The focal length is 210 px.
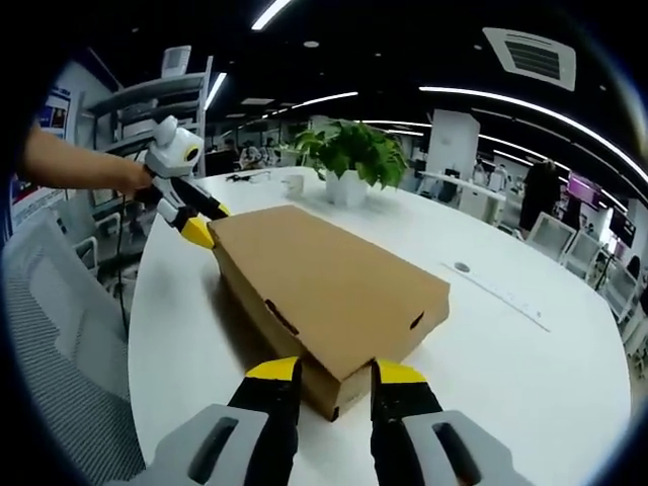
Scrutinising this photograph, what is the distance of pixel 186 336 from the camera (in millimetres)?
210

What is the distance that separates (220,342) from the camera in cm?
21.4

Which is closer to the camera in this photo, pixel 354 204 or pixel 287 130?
pixel 354 204

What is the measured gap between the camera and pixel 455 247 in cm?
50.3

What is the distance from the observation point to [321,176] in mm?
797

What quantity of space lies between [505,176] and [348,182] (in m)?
5.635

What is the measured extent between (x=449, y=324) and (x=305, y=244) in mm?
228

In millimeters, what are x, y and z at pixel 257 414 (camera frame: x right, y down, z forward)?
(-26, 53, 57)

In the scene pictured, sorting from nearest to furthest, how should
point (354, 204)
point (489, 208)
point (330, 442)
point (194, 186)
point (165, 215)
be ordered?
point (330, 442)
point (165, 215)
point (194, 186)
point (354, 204)
point (489, 208)

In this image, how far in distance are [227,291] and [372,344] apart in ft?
0.841

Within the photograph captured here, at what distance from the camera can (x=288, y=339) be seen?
0.425 feet

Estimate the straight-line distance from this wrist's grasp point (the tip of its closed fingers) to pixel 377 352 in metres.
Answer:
0.020

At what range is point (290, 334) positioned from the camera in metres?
0.124

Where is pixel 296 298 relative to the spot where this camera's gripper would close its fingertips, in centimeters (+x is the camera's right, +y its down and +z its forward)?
(-3.8, -2.8, 2.3)

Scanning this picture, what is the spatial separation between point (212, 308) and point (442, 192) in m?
4.916

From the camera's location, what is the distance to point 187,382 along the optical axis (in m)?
0.159

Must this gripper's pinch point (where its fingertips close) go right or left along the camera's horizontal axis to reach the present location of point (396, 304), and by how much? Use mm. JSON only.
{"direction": "right", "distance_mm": 35}

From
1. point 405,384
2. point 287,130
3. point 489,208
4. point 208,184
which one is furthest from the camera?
point 287,130

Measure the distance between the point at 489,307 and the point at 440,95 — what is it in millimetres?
5413

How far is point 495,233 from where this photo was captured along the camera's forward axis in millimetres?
684

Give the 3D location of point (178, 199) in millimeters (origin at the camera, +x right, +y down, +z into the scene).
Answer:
(-200, -78, 216)

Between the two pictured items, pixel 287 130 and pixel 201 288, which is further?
pixel 287 130

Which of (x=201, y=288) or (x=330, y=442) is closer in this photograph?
(x=330, y=442)

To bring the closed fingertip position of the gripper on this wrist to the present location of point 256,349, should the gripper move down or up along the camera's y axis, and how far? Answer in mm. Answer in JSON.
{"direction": "down", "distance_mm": 45}

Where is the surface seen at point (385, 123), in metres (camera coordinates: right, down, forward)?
(1.500, -4.018, 5.204)

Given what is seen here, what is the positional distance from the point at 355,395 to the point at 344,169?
54.4cm

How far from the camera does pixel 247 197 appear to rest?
76.0cm
